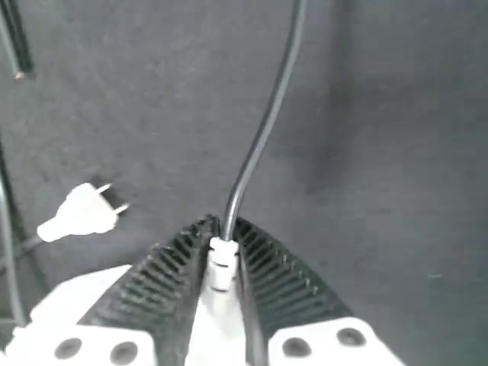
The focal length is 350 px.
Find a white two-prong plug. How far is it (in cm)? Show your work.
Position in the image: (85, 213)
Edge pixels: (65, 201), (96, 233)
Span in pixels = √((96 − 65)² + (233 − 201)²) = 45 px
Physical span ≈ 2.2 cm
Distance = focal length × physical span / span in pixels = 350 × 2.2 / 45 = 17.1 cm
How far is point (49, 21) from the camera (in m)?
0.15
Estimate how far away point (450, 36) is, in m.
0.14
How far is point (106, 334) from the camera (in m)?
0.08
